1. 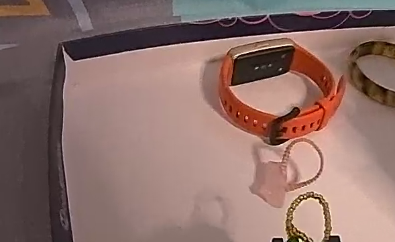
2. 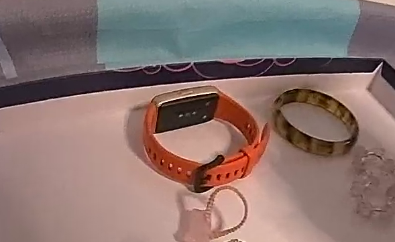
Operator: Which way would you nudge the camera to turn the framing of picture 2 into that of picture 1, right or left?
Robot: Left.
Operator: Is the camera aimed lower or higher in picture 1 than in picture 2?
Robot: Lower.
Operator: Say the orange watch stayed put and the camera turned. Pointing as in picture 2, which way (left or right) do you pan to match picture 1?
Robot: Left.
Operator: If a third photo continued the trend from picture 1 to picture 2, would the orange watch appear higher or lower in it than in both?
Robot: Lower.
